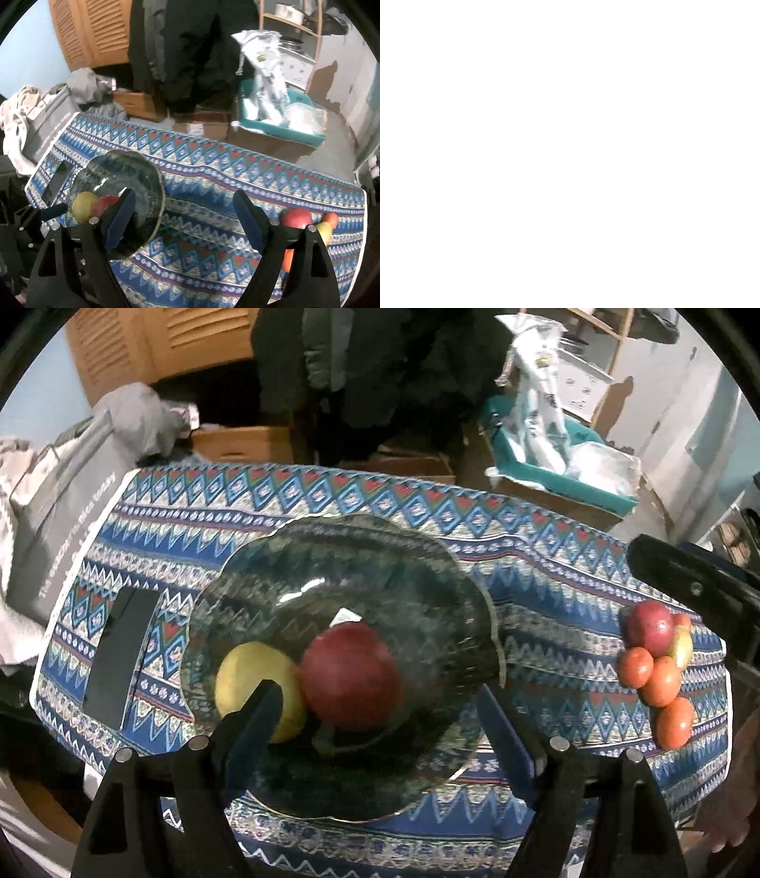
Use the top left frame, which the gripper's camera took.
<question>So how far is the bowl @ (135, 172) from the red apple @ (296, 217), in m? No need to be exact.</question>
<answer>Around 0.33 m.</answer>
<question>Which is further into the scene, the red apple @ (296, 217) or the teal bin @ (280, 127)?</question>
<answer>Probably the teal bin.</answer>
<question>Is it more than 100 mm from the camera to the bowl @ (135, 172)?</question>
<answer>yes</answer>
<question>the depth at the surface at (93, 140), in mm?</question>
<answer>Approximately 401 mm.</answer>
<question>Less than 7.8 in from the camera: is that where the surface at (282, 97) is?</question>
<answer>no</answer>
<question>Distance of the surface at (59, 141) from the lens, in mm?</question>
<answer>Estimated at 399 mm.</answer>
